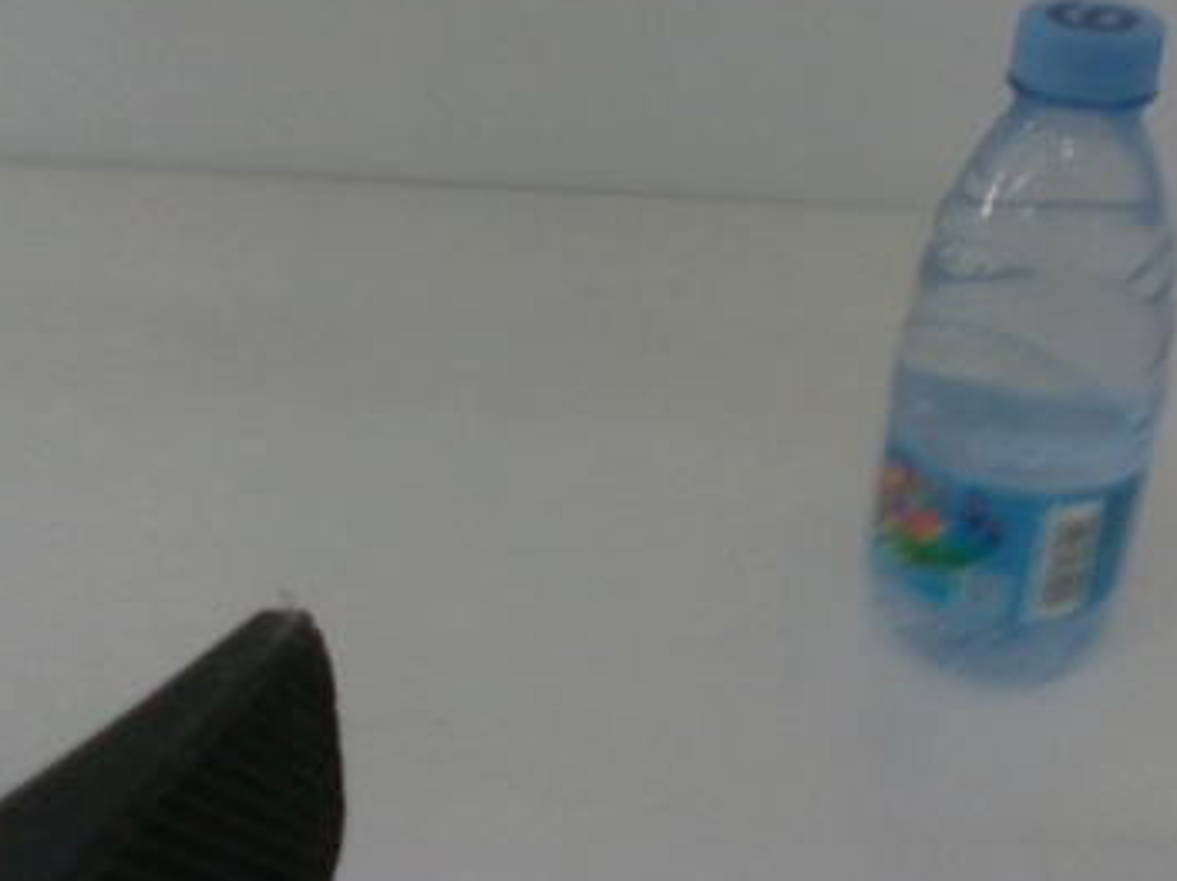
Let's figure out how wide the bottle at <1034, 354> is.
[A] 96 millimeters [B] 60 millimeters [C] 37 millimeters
B
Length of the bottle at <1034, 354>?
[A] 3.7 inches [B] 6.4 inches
B
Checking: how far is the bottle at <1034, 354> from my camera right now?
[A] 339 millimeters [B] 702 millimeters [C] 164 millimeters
A
